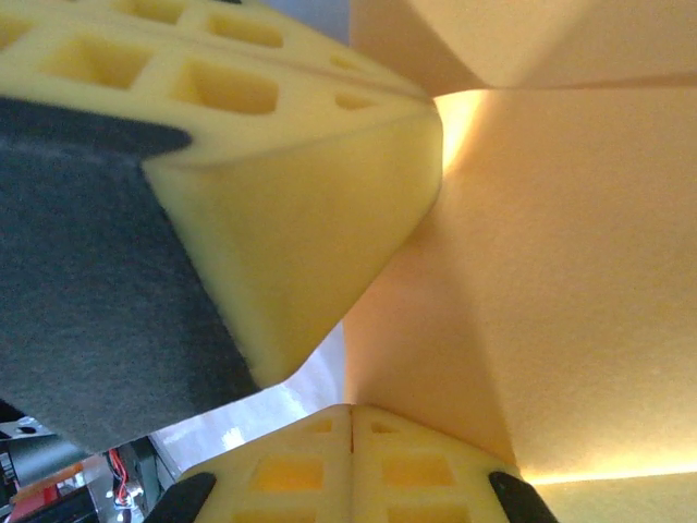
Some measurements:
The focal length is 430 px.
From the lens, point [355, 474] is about 0.063 meters away.
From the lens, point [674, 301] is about 0.047 meters away.
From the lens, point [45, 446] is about 0.290 meters away.
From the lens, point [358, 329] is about 0.089 meters away.
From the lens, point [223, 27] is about 0.061 meters away.
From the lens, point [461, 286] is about 0.068 meters away.
